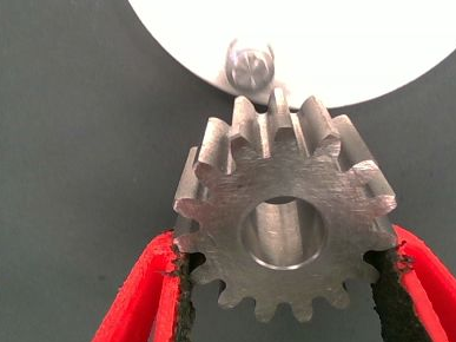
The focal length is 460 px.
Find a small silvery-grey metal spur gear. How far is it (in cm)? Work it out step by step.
Pixel: (282, 176)
Endpoints: (203, 253), (371, 155)
Size in pixels = sqrt((371 - 203)**2 + (253 - 155)**2) = 194 px
Actual size ~ 3.5 cm
Depth = focal length * actual size / size in pixels = 460 * 3.5 / 194 = 8.3 cm
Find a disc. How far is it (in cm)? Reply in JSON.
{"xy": [350, 37], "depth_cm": 15.5}
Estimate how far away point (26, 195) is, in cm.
18.4
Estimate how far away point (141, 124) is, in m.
0.173
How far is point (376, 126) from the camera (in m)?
0.172
